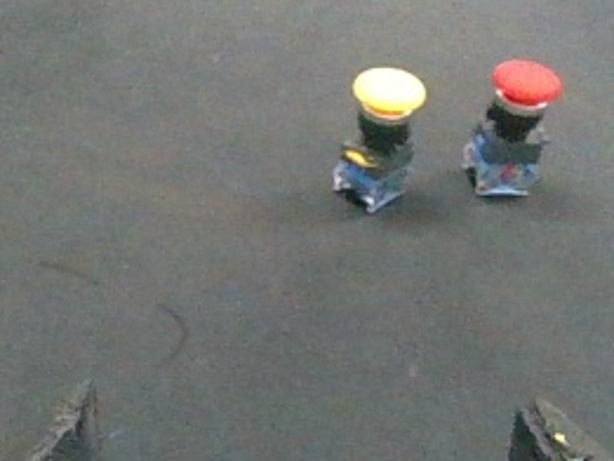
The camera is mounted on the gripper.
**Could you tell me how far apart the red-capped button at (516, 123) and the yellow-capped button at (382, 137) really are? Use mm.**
Approximately 83mm

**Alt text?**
Two push-buttons with mushroom-shaped caps stand on a dark surface in front of a gripper.

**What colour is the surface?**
Dark grey

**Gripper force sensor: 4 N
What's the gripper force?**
The gripper force sensor reads 4 N.

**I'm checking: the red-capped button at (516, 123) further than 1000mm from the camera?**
No

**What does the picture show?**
A gripper's two dark fingertips show at the bottom edge, with a pair of round-capped push-buttons standing upright on a plain surface beyond them.

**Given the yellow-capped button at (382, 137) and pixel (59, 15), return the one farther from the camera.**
Pixel (59, 15)

